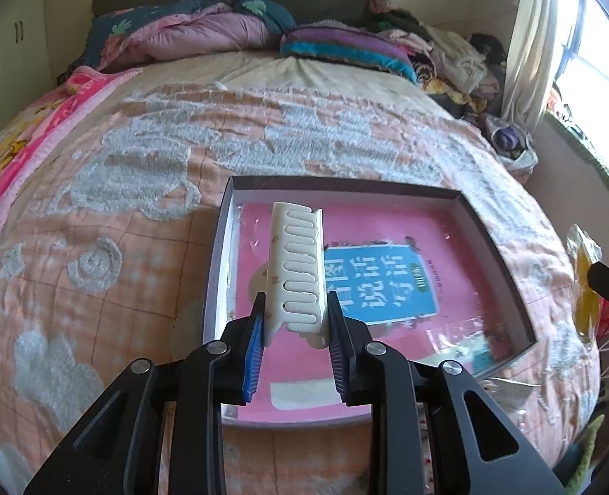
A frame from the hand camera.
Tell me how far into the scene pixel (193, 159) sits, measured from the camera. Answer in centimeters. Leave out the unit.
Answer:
30.6
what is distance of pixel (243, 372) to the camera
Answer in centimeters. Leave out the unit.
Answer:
7.2
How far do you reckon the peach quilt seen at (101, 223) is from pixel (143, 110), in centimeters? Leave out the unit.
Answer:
32.6
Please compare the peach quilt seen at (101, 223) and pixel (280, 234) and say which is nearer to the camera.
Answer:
pixel (280, 234)
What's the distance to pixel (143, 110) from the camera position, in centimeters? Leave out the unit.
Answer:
39.6
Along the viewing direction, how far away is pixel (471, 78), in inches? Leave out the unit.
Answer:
41.3
